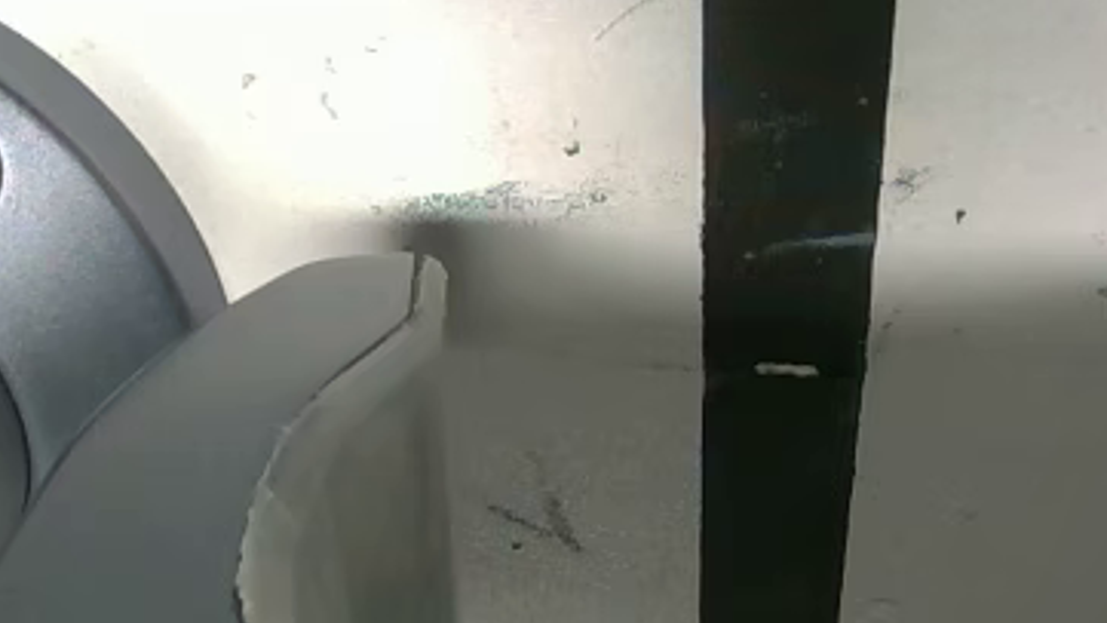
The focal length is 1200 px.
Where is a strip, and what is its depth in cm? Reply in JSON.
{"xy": [804, 102], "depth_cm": 13.3}
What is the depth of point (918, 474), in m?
0.158
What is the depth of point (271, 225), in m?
0.156
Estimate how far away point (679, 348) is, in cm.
15.4
